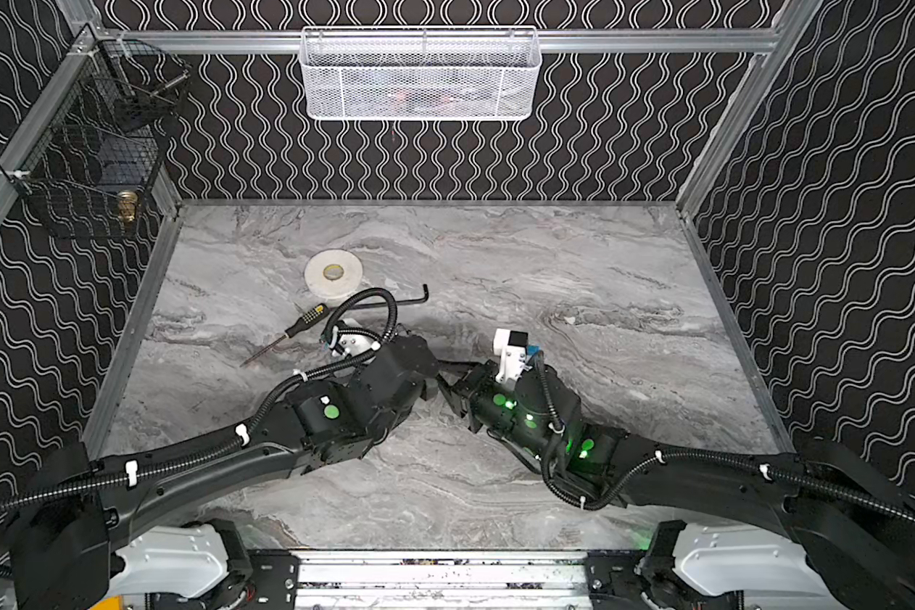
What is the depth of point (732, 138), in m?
1.086
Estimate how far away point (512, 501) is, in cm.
82.9
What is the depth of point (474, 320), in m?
1.039
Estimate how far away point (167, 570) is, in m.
0.551
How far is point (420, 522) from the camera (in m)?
0.812
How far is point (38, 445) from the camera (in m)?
0.819
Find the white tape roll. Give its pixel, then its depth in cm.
(330, 274), 109.2 cm
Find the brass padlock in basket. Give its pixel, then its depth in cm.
(125, 196), 82.6 cm
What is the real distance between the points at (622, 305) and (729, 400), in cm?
23.8
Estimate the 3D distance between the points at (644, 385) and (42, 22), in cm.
114.9
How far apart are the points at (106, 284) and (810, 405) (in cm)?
124.1
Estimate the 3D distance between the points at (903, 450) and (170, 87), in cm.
120.1
